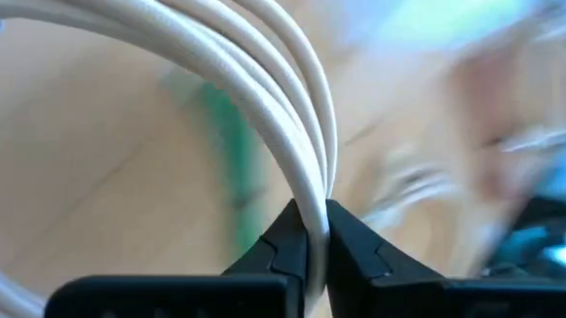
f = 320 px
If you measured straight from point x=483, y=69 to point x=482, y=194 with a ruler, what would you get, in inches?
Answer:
5.4 inches
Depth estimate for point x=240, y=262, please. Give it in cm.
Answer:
6.4 centimeters
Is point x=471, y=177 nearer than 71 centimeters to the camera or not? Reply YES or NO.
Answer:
YES
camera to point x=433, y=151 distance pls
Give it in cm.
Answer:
29.8 centimeters
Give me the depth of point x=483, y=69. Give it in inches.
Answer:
12.9 inches
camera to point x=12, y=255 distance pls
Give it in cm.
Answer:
14.3 centimeters
